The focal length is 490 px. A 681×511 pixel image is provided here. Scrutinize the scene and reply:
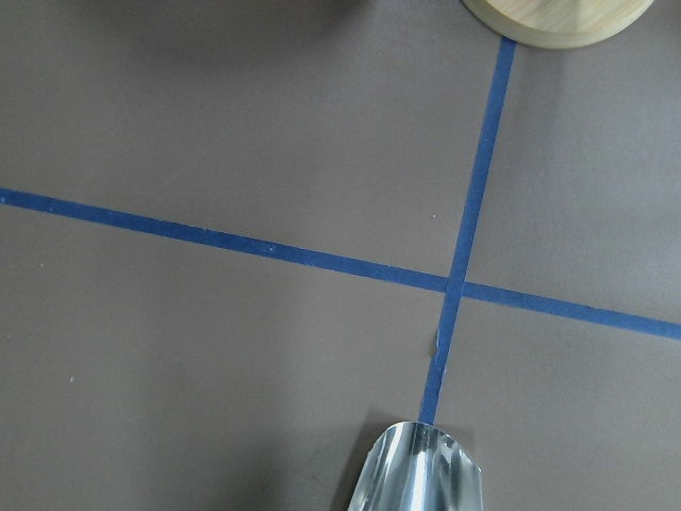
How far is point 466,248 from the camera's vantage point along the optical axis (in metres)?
0.314

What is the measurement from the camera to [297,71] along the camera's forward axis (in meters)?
0.308

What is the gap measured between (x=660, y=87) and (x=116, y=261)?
0.363 metres

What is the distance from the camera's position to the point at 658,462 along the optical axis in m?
0.322

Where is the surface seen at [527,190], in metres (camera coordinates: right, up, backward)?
(0.118, 0.041, -0.314)

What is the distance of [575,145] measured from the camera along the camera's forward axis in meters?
0.313

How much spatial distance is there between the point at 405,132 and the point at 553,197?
0.103 meters

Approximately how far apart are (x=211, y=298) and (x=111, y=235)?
0.074 m

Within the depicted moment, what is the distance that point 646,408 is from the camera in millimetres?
320

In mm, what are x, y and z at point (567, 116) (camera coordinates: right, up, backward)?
(144, 87, -313)

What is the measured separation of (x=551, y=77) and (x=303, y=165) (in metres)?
0.167

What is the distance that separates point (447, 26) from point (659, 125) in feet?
0.492

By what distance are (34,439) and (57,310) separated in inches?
3.32

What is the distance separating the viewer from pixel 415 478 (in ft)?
0.984

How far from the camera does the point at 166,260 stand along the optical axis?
12.22 inches

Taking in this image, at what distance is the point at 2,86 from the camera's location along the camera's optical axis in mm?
304

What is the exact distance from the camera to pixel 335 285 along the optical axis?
0.313 metres

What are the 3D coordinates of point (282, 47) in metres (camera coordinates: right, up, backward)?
(-0.037, 0.129, -0.307)
